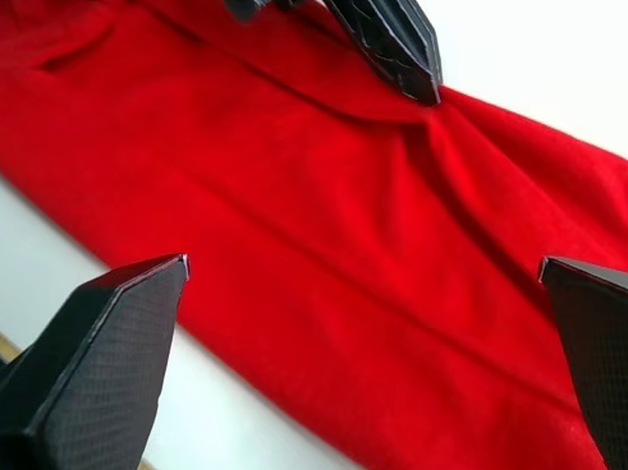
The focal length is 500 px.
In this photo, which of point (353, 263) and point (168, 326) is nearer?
point (168, 326)

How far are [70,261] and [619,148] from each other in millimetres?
236

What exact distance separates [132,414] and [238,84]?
0.599 ft

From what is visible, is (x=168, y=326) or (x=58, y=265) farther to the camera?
(x=58, y=265)

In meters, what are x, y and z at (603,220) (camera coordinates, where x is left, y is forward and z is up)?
(-0.116, 0.193, 0.006)

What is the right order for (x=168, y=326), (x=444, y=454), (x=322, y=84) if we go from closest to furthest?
1. (x=168, y=326)
2. (x=444, y=454)
3. (x=322, y=84)

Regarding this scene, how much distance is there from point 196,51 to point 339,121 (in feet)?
0.27

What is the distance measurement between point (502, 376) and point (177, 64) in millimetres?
193

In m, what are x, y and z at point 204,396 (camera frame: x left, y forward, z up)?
(0.036, 0.168, -0.054)

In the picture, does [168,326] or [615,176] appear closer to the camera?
[168,326]

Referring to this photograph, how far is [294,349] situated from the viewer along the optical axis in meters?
0.17

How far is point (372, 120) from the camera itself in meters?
0.22

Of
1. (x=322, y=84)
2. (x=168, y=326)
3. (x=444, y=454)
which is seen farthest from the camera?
(x=322, y=84)

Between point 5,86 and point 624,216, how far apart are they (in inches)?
10.32

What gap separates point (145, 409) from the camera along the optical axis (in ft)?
0.27

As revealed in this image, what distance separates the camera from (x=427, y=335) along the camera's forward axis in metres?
0.17

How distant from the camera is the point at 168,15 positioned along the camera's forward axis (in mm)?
244

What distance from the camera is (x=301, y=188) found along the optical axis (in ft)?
0.66

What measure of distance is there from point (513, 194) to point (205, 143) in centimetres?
12.8

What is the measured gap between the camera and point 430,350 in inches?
6.69

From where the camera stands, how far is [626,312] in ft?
0.23

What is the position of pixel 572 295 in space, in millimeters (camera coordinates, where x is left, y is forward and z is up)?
(-47, 88, -11)

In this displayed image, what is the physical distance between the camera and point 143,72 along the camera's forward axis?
227 mm
